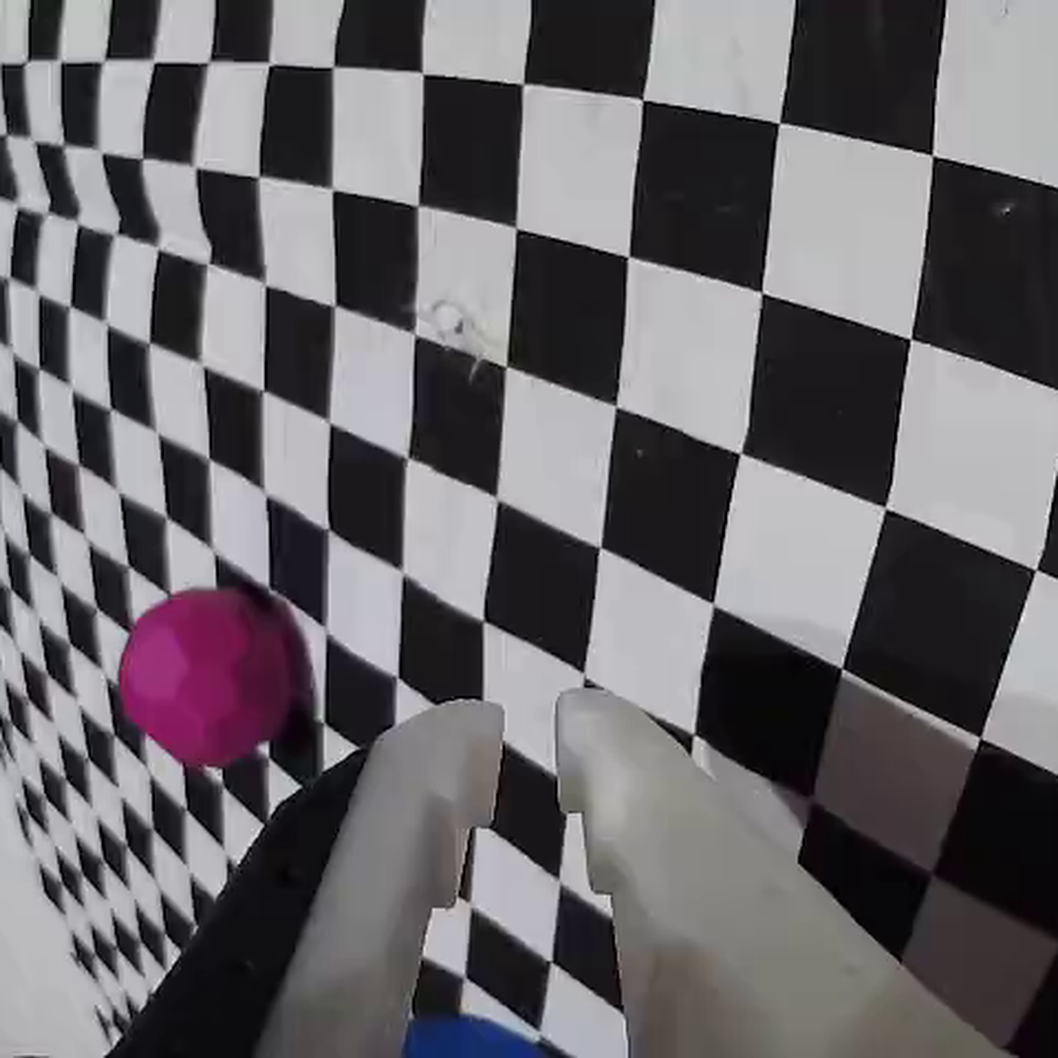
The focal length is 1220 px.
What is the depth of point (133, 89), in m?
0.223
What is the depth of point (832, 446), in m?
0.132
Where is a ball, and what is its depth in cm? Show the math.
Pixel: (208, 673)
Endpoints: (203, 589), (227, 766)
Span in pixels = √((227 - 203)² + (766 - 589)²) = 179 px
True span ≈ 3.3 cm
Distance = focal length × true span / span in pixels = 1220 × 3.3 / 179 = 22.5 cm
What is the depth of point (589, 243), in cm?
15.2
